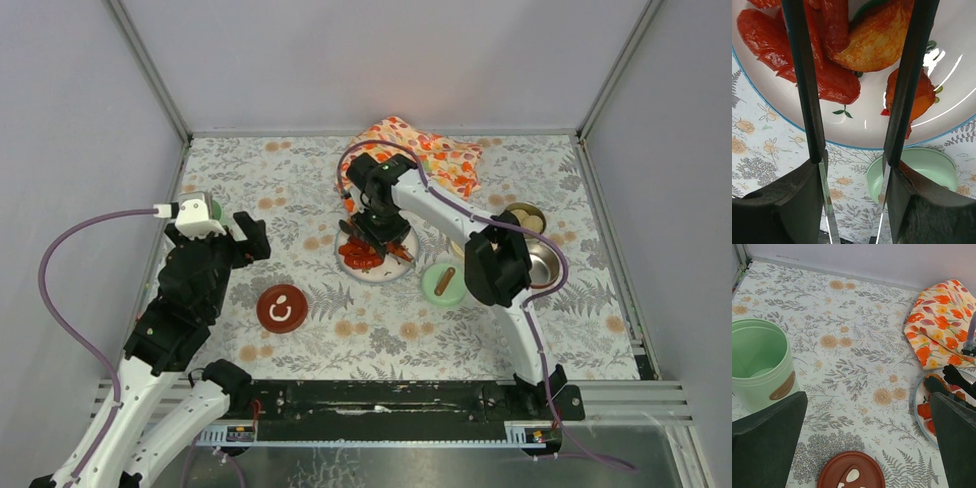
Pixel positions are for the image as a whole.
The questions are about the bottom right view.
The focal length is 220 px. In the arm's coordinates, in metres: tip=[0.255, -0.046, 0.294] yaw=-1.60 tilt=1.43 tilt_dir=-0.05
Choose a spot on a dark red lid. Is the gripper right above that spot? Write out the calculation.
Dark red lid: pixel (850, 477)
Spot straight below the gripper: (842, 460)
Error right in the image ≈ 0.015 m
Error up in the image ≈ -0.028 m
Image right, in the arm's axes = (cos(yaw), sin(yaw)) = (cos(-1.60), sin(-1.60)) = (-0.029, -1.000)
Image up, in the arm's axes = (-sin(yaw), cos(yaw)) = (1.000, -0.029)
Move = error right × image right + error up × image up = 0.015 × (-0.029, -1.000) + (-0.028) × (1.000, -0.029) = (-0.028, -0.014) m
Target = tip + move = (0.255, -0.046) + (-0.028, -0.014) = (0.227, -0.060) m
Length of the move = √((-0.028)² + (-0.014)²) = 0.031 m
Lined up (within 0.02 m)? 0.031 ≥ 0.02, so no
